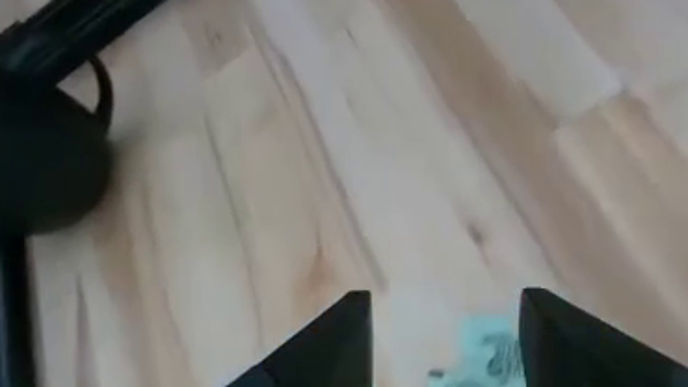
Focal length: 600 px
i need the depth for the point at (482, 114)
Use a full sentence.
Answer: The point at (482, 114) lies at roughly 32.9 cm from the camera.
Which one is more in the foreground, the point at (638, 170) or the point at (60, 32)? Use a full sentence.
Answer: Comparing the point at (638, 170) and the point at (60, 32), the smaller distance from the camera belongs to the point at (638, 170).
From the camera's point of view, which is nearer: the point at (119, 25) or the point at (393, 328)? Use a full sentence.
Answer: Between the point at (119, 25) and the point at (393, 328), the one that comes first in depth is the point at (393, 328).
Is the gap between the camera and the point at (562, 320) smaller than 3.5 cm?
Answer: Nope.
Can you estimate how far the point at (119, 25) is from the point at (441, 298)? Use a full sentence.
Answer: Between the point at (441, 298) and the point at (119, 25), the distance is 37.7 cm.
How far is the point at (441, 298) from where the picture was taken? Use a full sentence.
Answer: The camera is separated from the point at (441, 298) by 29.7 cm.
